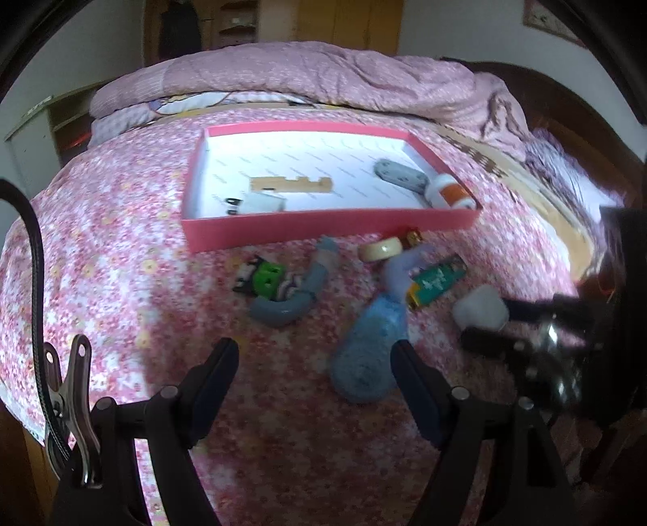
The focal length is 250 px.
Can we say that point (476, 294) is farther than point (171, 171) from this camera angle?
No

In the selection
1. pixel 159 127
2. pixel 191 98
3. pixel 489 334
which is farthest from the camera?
pixel 191 98

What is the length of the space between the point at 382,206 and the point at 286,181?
0.311 ft

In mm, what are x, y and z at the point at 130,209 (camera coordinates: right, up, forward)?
(-183, 67, 192)

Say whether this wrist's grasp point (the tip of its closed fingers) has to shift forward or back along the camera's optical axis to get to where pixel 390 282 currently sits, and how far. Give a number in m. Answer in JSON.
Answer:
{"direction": "forward", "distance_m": 0.031}

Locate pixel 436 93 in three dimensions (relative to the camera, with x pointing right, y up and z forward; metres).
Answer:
(0.370, 0.550, 0.522)

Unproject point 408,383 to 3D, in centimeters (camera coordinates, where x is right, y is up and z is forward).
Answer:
(3.8, -4.3, 8.7)

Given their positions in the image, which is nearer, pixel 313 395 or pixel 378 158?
pixel 313 395

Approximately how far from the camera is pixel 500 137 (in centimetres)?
65.6

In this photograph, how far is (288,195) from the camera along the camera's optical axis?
0.709 ft

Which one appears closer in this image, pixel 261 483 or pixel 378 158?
pixel 261 483

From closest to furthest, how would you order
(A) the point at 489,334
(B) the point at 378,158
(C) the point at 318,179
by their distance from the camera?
(A) the point at 489,334, (C) the point at 318,179, (B) the point at 378,158

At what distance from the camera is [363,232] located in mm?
200

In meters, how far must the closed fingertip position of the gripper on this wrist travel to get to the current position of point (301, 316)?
0.024

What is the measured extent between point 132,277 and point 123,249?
37 mm

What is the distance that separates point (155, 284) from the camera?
15.3 cm

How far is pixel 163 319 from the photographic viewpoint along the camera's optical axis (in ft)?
0.463

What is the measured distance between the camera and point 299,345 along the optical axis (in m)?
0.145

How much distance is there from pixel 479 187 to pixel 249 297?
330mm

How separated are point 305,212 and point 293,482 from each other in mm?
166

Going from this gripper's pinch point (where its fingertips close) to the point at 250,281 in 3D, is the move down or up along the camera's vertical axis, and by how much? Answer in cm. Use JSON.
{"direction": "up", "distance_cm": 3.2}

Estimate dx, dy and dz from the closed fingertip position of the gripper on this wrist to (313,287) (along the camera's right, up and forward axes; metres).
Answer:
(0.000, 0.028, 0.021)

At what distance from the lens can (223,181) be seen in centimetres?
22.0

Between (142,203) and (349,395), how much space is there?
0.246m

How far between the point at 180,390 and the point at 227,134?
0.920ft

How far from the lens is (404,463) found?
10.8 centimetres

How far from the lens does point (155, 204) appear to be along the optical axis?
197 mm
